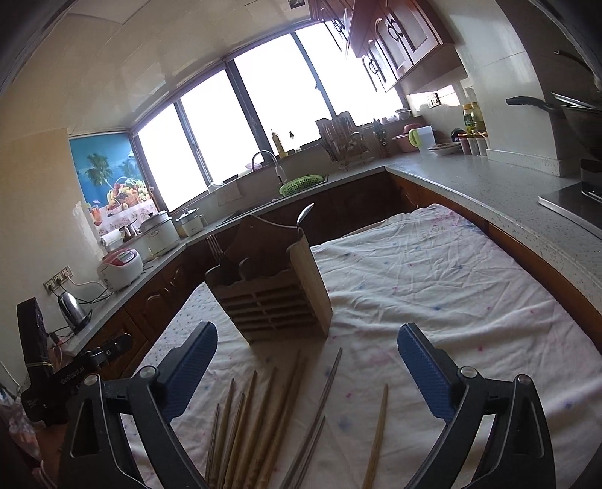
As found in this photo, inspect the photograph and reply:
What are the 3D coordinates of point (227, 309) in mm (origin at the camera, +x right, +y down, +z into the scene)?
(-111, 74, 313)

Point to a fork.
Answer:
(215, 246)

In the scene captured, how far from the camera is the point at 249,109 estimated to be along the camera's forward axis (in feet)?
5.23

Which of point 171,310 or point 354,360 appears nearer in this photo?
point 354,360

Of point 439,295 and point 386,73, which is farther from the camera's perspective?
point 386,73

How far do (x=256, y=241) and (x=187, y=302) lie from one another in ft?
1.34

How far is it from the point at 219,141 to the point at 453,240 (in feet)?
6.56

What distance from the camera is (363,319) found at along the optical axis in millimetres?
298

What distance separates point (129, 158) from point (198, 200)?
984 mm

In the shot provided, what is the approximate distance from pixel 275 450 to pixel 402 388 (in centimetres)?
13.8

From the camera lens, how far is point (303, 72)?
57.10 inches

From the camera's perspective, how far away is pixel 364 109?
154.5 centimetres

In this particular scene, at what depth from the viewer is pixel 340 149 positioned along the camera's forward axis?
4.647 feet

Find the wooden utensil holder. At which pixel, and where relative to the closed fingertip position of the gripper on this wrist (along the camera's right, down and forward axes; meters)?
(274, 290), offset (-0.038, 0.003, 0.146)

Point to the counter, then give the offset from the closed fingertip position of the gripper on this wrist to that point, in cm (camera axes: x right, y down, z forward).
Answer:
(470, 180), offset (41.3, -23.0, 31.9)

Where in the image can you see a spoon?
(305, 213)

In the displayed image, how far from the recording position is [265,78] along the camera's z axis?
1.49 metres

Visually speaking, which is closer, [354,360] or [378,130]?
[354,360]

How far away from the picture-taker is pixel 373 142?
55.73 inches

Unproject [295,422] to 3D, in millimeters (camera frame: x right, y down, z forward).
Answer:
(-10, 169, 193)

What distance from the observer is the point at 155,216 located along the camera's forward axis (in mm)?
1353
